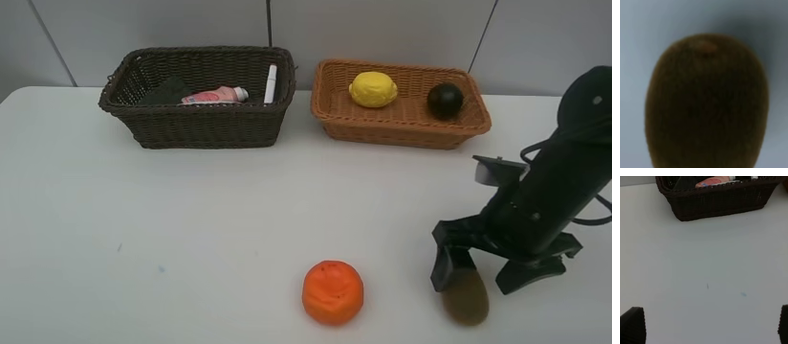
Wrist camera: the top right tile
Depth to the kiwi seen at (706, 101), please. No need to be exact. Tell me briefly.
The kiwi seen at (706, 101) sits about 5 inches away.
